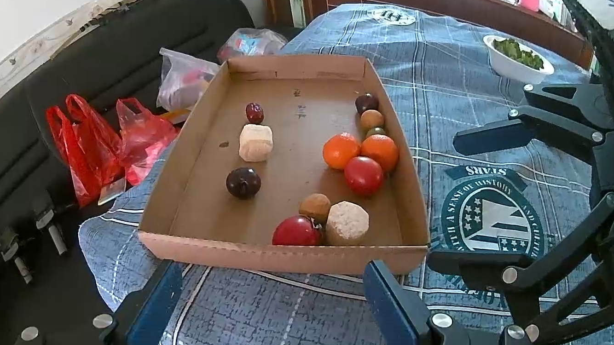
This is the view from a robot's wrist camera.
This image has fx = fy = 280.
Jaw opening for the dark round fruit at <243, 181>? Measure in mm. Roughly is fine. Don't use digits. twenty-seven millimetres
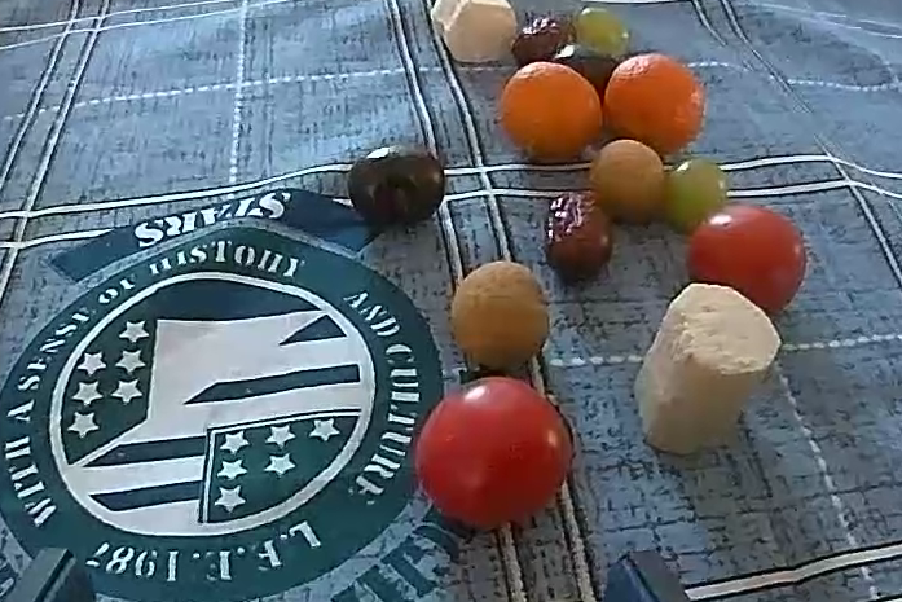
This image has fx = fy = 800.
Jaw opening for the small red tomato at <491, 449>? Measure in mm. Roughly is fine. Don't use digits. thirty-two millimetres
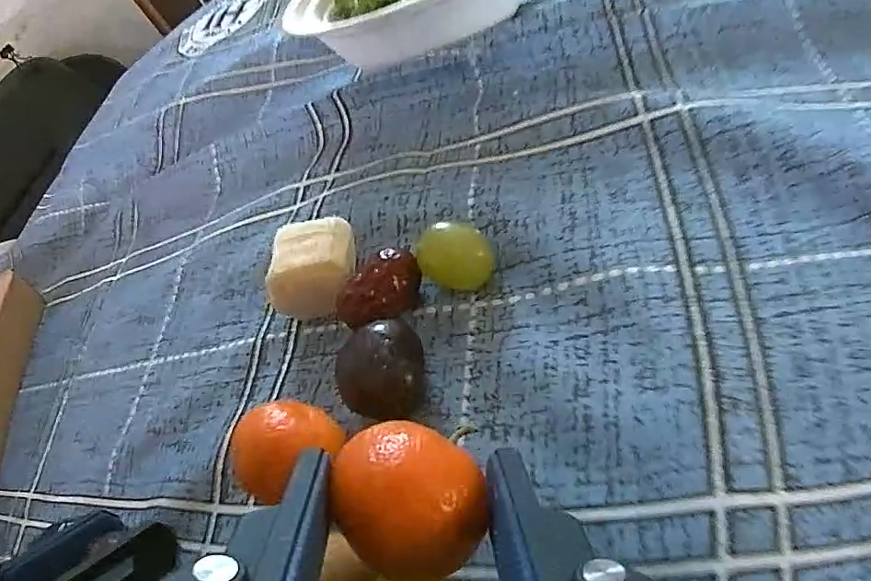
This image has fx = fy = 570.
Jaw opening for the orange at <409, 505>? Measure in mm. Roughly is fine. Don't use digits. thirty-three millimetres
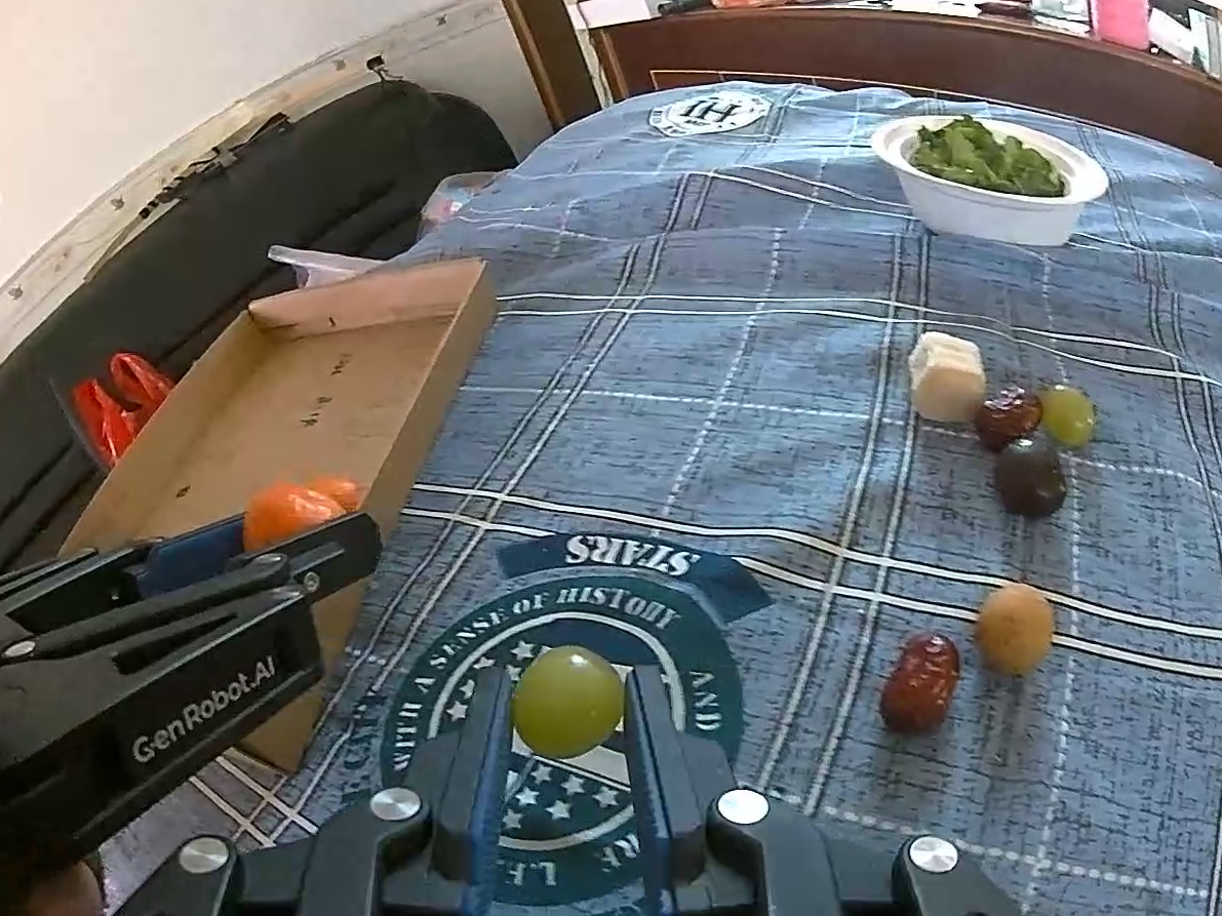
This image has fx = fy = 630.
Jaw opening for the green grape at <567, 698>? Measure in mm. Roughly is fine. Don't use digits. twenty-three millimetres
